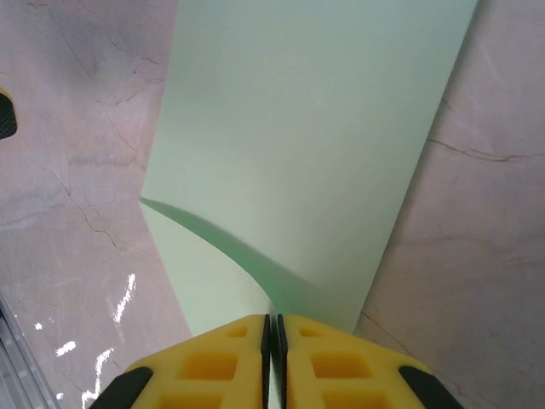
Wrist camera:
Estimate how far the paper @ (315,120) lies from point (308,307) in the physical scene. Use cm. Digits only.
Answer: 5.5
Could you estimate how far the paper @ (315,120) is from the camera (cm)? Digits only.
Answer: 9.3
What is the distance between the camera and point (519,192) (cm)? Digits only.
Answer: 6.8
